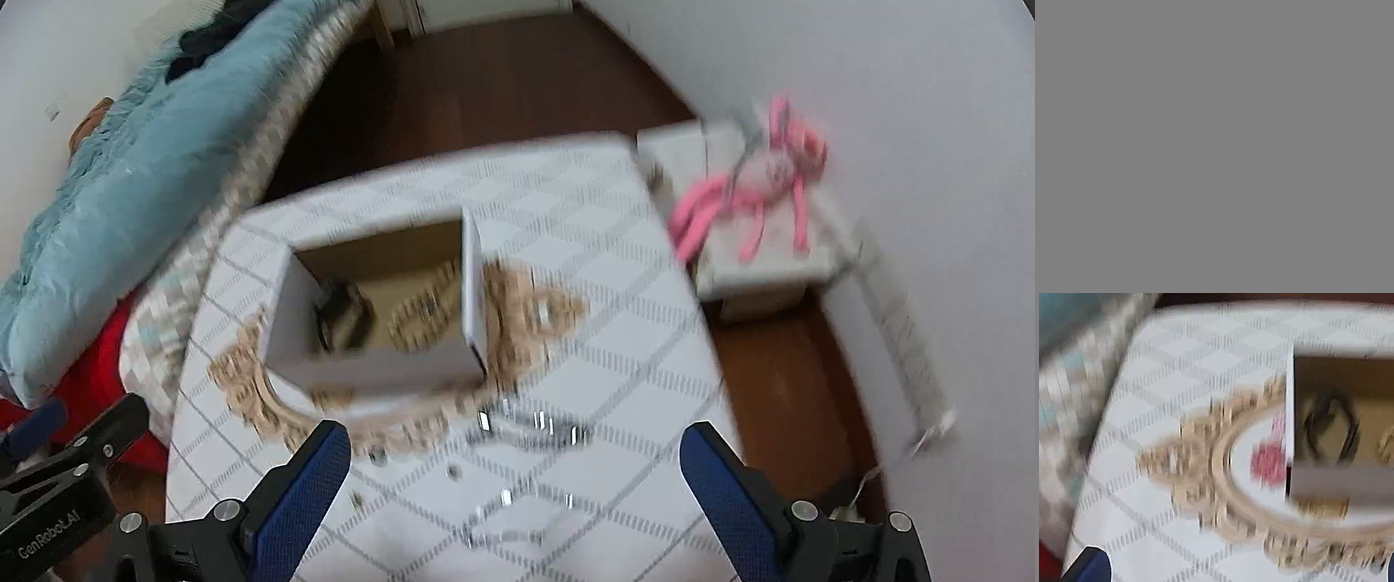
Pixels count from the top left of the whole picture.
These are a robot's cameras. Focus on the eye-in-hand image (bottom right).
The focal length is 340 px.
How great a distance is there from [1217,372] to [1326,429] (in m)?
0.143

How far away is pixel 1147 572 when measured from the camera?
27.6 cm

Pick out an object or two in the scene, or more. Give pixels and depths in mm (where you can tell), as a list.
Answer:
- black band [1323, 422]
- open cardboard box [1383, 481]: 241 mm

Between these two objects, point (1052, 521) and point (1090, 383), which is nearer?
point (1052, 521)

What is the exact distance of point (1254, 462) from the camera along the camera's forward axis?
1.043 ft

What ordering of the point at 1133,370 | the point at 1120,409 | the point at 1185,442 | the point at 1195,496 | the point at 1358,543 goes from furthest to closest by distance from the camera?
the point at 1133,370 → the point at 1120,409 → the point at 1185,442 → the point at 1195,496 → the point at 1358,543

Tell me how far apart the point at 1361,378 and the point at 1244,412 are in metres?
0.124

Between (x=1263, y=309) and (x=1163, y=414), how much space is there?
20.6cm

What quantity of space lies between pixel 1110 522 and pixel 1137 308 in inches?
14.19

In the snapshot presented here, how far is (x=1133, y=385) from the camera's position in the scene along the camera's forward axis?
0.398m

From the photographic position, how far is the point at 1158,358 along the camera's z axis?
1.369ft

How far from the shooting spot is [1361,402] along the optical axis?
1.085ft

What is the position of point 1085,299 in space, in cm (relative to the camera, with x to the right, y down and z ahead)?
(-18.9, -19.5, 42.8)

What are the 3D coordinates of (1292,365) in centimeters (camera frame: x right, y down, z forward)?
(6.5, -6.3, 28.3)

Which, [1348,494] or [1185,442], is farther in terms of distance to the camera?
[1185,442]

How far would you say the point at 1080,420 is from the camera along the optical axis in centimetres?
40.0

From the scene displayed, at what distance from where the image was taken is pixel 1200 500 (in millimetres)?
306

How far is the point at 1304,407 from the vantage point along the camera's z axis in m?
0.337
